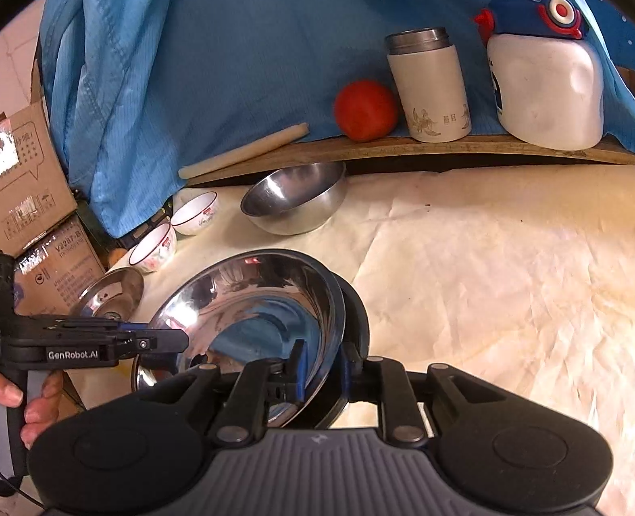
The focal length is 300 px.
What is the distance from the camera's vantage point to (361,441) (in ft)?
0.172

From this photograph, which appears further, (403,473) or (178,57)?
(178,57)

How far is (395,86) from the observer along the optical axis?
0.891 ft

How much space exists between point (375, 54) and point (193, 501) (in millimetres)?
347

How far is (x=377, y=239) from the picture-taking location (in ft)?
0.905

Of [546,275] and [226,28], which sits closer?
[546,275]

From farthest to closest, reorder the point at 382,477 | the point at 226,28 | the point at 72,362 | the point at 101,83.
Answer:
the point at 226,28, the point at 101,83, the point at 72,362, the point at 382,477

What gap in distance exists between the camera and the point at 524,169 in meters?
0.228

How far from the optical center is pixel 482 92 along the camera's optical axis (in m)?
0.233

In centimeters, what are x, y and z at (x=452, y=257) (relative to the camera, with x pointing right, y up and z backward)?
(11.0, 0.1, -22.5)

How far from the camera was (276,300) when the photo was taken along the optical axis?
0.693ft

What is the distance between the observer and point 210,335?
0.208 meters

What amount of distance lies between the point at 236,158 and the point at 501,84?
351mm

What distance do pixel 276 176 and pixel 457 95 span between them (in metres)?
0.237

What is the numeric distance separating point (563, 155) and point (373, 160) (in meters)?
0.210

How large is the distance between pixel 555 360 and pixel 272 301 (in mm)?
196

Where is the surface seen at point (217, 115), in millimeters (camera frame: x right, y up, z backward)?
(-158, 227, -414)

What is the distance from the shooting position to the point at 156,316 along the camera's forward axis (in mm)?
201

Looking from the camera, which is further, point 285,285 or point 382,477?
point 285,285

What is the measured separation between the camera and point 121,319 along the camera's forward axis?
33.1 cm

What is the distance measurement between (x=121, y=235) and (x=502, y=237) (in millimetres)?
534

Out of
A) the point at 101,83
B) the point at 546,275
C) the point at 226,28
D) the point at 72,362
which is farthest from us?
the point at 226,28

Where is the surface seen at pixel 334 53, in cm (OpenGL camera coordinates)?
(1.8, 23.1, -27.8)
